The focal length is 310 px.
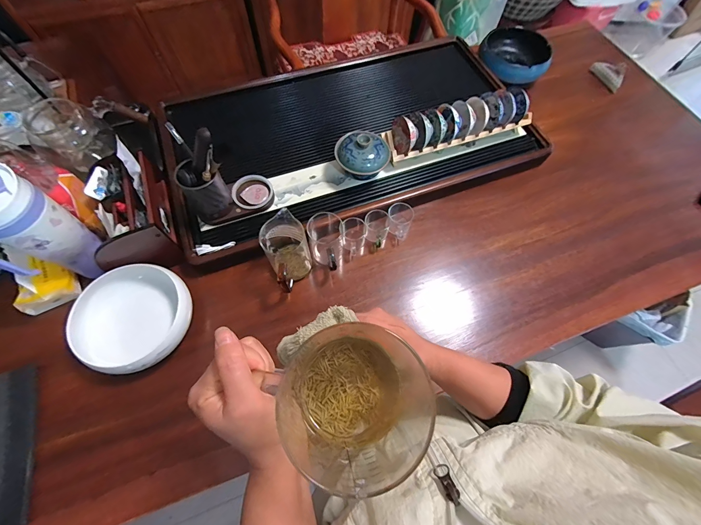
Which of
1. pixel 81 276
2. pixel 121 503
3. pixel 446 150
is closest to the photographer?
pixel 121 503

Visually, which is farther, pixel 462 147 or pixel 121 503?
pixel 462 147

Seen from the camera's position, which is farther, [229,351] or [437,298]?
[437,298]

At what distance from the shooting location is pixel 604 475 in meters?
0.191

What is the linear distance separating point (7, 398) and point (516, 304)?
956 mm

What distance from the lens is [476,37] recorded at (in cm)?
214.6

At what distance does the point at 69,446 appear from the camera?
19.62 inches

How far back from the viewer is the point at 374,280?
2.144 feet

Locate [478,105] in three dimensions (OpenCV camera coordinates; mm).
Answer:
(301, -367, 719)

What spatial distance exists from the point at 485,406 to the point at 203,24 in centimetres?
214.2

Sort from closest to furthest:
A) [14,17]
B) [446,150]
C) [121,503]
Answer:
[121,503], [446,150], [14,17]

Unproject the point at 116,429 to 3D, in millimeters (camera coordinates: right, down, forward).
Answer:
(-395, 284, 518)

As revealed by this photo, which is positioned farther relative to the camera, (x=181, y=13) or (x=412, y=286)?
(x=181, y=13)

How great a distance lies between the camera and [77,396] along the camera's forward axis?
556 mm

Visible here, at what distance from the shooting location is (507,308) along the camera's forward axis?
2.102 ft

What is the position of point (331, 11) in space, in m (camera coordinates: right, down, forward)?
(-0.083, -1.086, 1.328)

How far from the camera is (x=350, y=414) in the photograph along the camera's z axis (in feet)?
1.000

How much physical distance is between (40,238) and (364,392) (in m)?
0.569

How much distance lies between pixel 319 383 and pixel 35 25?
7.011ft

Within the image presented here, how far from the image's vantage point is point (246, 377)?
0.680 ft

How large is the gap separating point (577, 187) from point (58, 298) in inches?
47.46

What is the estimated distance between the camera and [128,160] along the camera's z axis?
0.565m

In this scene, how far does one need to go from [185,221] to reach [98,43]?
5.261 feet
